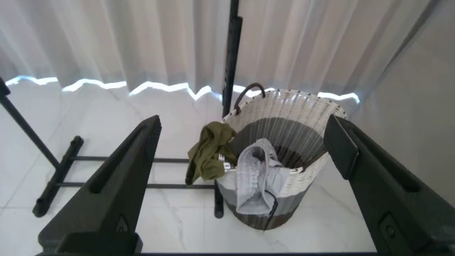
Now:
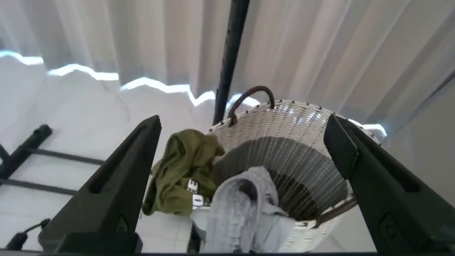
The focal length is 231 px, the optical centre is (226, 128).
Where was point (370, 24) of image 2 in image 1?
[333, 13]
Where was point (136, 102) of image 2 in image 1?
[146, 104]
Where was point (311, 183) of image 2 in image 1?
[300, 148]
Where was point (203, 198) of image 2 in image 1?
[230, 164]
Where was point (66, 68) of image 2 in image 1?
[77, 83]
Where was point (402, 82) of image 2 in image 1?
[366, 56]
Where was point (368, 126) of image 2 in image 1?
[345, 96]
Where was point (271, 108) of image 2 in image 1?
[263, 97]
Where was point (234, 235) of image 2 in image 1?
[254, 181]
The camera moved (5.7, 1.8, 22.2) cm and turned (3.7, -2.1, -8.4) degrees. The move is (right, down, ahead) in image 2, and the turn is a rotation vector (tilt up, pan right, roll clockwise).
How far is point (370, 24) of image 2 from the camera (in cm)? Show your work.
Same point in image 1: (333, 13)
Lens distortion: small
Without the rotation = (333, 13) rotated by (-3.7, 2.1, 8.4) degrees = (355, 46)
Shift in y = 46 - 24 = 22 px
Pixels from centre = 46 - 128 = -82 px
Depth = (focal length * move down - pixels from centre * move ahead) / shift = (231 * 1.8 - (-82) * 22.2) / 22 = (415.8 - (-1820.4)) / 22 = 2236.2 / 22 = 101.6 cm
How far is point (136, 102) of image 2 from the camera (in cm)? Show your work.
Same point in image 1: (146, 104)
Lens distortion: small
Without the rotation = (146, 104) rotated by (-3.7, 2.1, 8.4) degrees = (159, 109)
Shift in x = 159 - 136 = 23 px
Pixels from centre = 159 - 226 = -67 px
Depth = (focal length * move right - pixels from centre * move ahead) / shift = (231 * 5.7 - (-67) * 22.2) / 23 = (1316.7 - (-1487.4)) / 23 = 2804.1 / 23 = 121.9 cm
